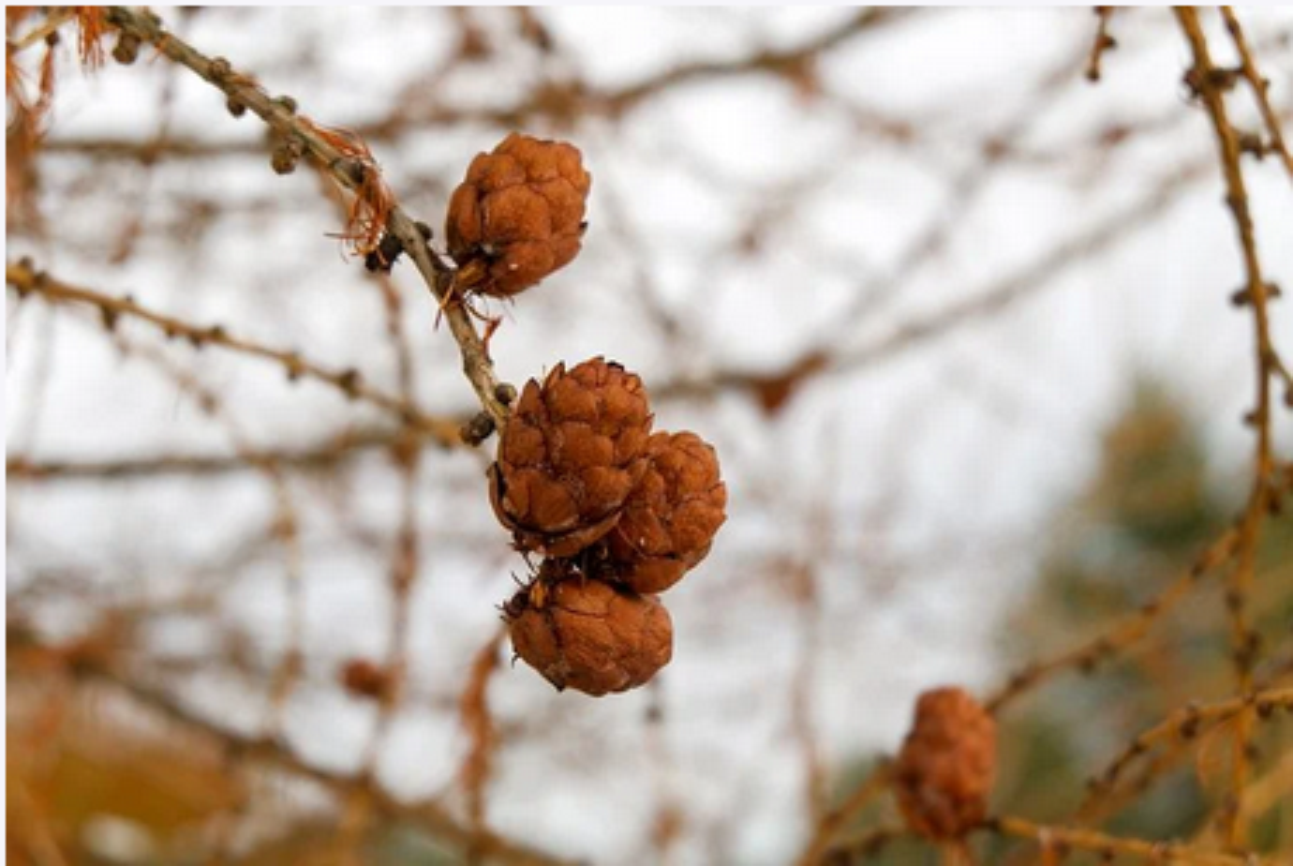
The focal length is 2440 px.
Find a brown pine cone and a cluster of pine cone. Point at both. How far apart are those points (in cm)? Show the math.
Brown pine cone: at (572, 456), depth: about 33.8 cm
Cluster of pine cone: at (600, 524), depth: about 34.4 cm
Offset in the image plane: about 1.0 cm
Depth offset = 34.4 - 33.8 = 0.6 cm
Total distance = sqrt(offset in the image plane^2 + depth offset^2) = sqrt(1.0^2 + 0.6^2) = 1.2 cm
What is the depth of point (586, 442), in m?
0.338
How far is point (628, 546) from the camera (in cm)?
35.1
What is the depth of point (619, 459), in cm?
34.3
